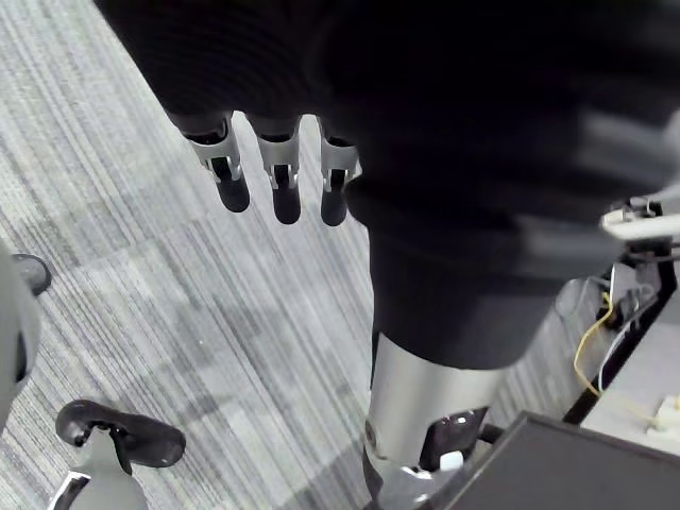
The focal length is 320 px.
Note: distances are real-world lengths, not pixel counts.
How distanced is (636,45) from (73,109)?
2.202ft

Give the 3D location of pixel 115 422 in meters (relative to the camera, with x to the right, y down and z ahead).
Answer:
(-0.356, 0.241, 0.491)

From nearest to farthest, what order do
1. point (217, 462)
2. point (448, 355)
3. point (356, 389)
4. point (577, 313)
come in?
point (448, 355) → point (217, 462) → point (356, 389) → point (577, 313)

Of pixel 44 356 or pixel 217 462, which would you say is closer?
pixel 44 356

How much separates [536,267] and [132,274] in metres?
0.607

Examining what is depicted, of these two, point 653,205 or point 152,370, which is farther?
point 653,205

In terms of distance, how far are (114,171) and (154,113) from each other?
120mm

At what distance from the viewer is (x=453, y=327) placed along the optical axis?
63 millimetres

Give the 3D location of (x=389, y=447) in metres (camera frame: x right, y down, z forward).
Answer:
(0.011, 0.048, 0.084)

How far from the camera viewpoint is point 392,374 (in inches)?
2.89

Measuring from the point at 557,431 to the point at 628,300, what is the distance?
1.049 meters

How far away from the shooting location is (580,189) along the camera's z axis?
0.168ft

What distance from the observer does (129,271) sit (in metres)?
0.524

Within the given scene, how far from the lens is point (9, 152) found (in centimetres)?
45.1

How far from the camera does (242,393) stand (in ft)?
1.979

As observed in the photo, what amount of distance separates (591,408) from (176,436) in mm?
1216

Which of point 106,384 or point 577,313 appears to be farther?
point 577,313

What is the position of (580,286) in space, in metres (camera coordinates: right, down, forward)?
(0.829, 0.075, 1.140)

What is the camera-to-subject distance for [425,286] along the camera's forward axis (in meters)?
0.061

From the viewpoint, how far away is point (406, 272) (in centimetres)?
6.2

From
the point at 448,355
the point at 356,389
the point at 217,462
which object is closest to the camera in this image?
the point at 448,355

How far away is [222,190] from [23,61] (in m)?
0.564

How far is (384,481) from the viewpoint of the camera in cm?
8.8
